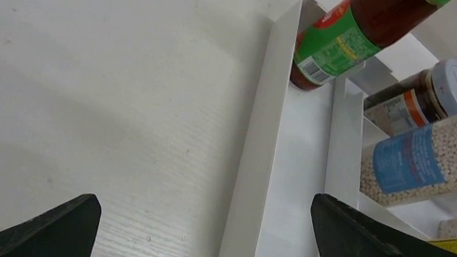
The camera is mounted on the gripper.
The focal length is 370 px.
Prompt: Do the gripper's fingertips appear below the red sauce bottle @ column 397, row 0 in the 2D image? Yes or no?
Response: Yes.

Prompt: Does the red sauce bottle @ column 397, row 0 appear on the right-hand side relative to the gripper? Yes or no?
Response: yes

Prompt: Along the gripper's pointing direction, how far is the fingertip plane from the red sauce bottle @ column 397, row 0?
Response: The red sauce bottle @ column 397, row 0 is 17.3 centimeters ahead.

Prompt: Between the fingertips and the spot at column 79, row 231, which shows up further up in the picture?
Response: The fingertips are further up in the picture.

